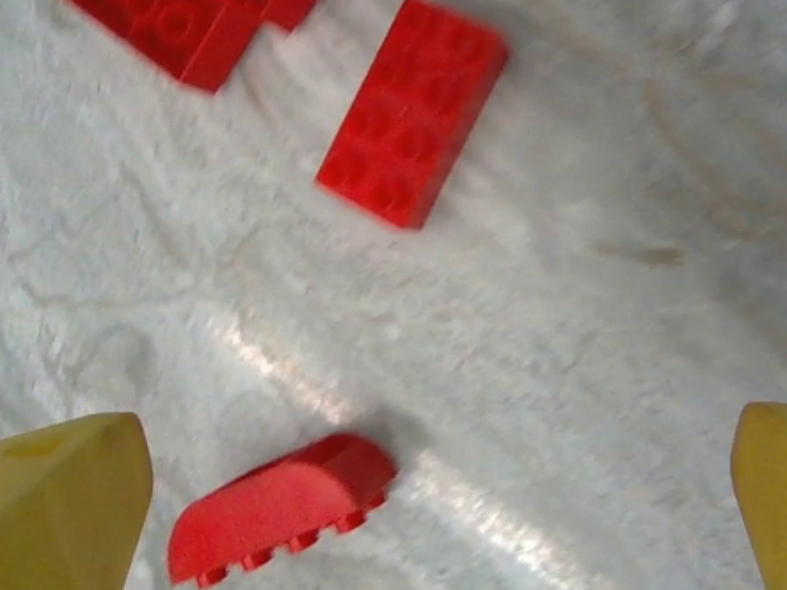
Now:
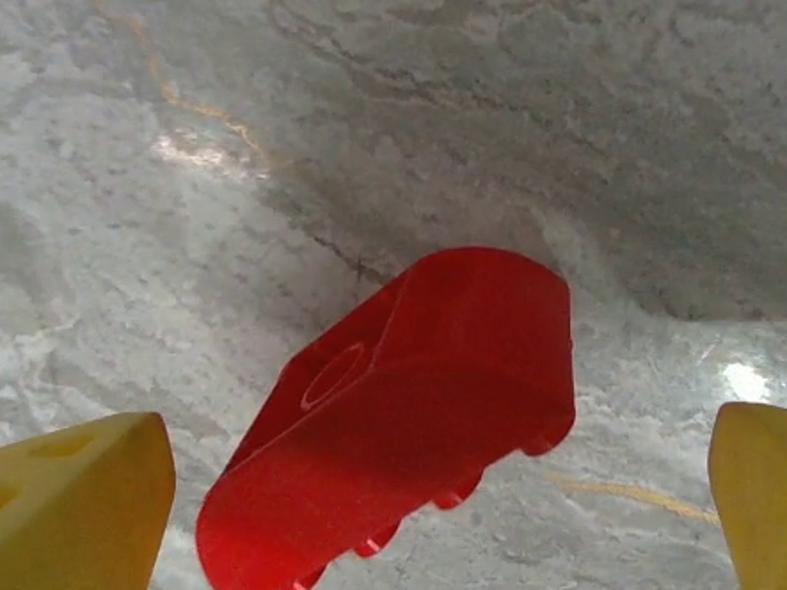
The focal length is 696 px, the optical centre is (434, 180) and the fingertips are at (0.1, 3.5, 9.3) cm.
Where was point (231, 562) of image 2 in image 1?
[182, 547]
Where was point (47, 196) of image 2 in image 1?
[170, 341]
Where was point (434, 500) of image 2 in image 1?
[287, 545]
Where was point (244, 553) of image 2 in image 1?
[190, 543]
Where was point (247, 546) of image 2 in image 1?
[194, 539]
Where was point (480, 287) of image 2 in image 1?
[347, 452]
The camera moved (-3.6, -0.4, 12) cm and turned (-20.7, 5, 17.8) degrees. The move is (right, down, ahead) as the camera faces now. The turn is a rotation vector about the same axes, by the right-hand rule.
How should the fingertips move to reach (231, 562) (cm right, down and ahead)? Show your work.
Same point in image 1: (182, 547)
Lens distortion: small
Corrected for the turn = (182, 547) rotated by (20.7, -5, -17.8) degrees = (225, 335)
Disparity in y = 335 - 562 = -227 px
Pixels from centre = 335 - 180 = 155 px
Depth = (focal length * move down - pixels from centre * move ahead) / disparity = (696 * (-0.4) - 155 * 12) / (-227) = (-278.4 - 1860) / (-227) = -2138.4 / (-227) = 9.4 cm
Right of the camera = (x - centre x) * depth / focal length = (231 - 434) * 9.4 / 696 = -2.7 cm
Down from the camera = (y - centre y) * depth / focal length = (562 - 180) * 9.4 / 696 = 5.2 cm
From the fingertips = (right, down, depth) - fingertips = (-2.7, 5.2, 9.4) - (0.1, 3.5, 9.3) = (-2.8, 1.7, 0.1) cm
If I closed now, would that point be between the fingertips? maybe
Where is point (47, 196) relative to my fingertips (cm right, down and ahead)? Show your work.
Same point in image 1: (170, 341)
Lens distortion: small
Corrected for the turn = (170, 341) rotated by (20.7, -5, -17.8) degrees = (134, 174)
Disparity in x = 134 - 47 = 87 px
Pixels from centre = 134 - 434 = -300 px
Depth = (focal length * move right - pixels from centre * move ahead) / disparity = (696 * (-3.6) - (-300) * 12) / 87 = (-2505.6 - (-3600)) / 87 = 1094.4 / 87 = 12.6 cm
Right of the camera = (x - centre x) * depth / focal length = (47 - 434) * 12.6 / 696 = -7.0 cm
Down from the camera = (y - centre y) * depth / focal length = (196 - 180) * 12.6 / 696 = 0.3 cm
From the fingertips = (right, down, depth) - fingertips = (-7.0, 0.3, 12.6) - (0.1, 3.5, 9.3) = (-7.1, -3.2, 3.3) cm
If I closed now, would that point be between the fingertips? no
